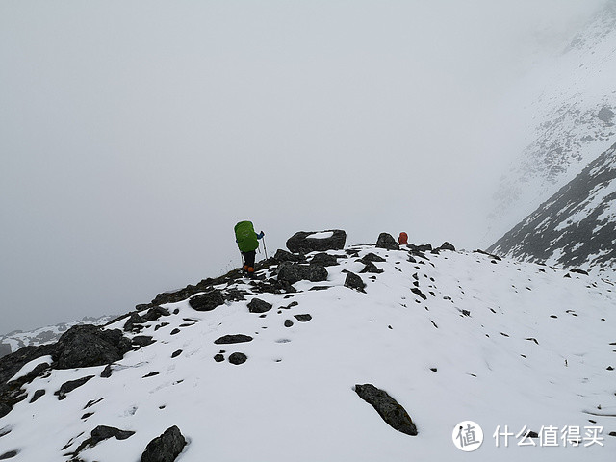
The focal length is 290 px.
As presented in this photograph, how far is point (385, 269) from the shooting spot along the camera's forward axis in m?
14.2

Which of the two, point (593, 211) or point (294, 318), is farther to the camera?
point (593, 211)

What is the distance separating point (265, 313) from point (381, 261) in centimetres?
827

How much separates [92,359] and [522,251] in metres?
73.5

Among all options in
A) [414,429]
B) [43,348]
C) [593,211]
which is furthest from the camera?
[593,211]

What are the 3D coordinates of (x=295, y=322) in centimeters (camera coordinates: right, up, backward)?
(-37, -264, -844)

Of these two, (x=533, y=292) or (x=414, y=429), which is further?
(x=533, y=292)

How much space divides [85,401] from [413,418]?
267 inches

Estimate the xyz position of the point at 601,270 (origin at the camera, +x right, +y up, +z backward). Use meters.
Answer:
(35.82, -4.88, -35.88)

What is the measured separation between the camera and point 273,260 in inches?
702

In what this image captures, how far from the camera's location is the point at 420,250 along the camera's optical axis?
2188 cm

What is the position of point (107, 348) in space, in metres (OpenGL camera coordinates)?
(-5.64, -3.32, -8.26)

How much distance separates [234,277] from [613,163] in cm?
9574

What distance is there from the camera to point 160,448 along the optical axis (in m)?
4.11

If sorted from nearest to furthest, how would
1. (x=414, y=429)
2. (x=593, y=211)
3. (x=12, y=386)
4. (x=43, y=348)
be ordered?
(x=414, y=429) < (x=12, y=386) < (x=43, y=348) < (x=593, y=211)

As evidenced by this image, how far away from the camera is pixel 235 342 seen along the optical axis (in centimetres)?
747

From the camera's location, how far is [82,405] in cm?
625

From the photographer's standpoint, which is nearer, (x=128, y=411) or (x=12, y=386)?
(x=128, y=411)

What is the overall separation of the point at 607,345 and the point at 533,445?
1047 cm

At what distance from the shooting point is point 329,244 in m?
20.2

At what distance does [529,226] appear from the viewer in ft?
255

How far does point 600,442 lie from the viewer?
15.6 feet

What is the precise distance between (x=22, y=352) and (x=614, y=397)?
1680 centimetres
